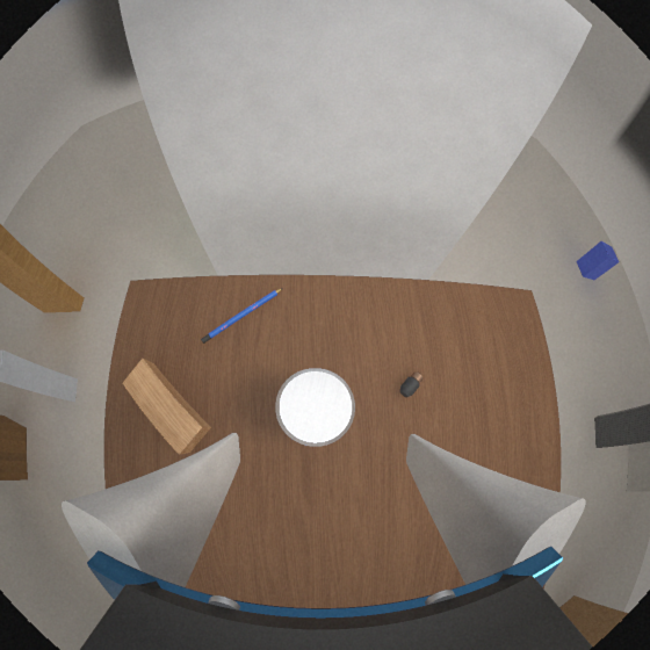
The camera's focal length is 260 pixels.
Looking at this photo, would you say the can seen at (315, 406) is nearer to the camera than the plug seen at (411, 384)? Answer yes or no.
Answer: Yes.
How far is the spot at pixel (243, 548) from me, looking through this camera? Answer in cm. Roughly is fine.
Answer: Roughly 25cm.
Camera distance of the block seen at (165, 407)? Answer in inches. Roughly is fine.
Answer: Roughly 11in.
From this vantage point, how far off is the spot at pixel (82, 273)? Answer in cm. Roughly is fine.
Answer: I'd estimate 120cm.
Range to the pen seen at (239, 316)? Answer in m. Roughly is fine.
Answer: It's 0.36m away.
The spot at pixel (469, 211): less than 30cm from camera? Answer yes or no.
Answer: No.
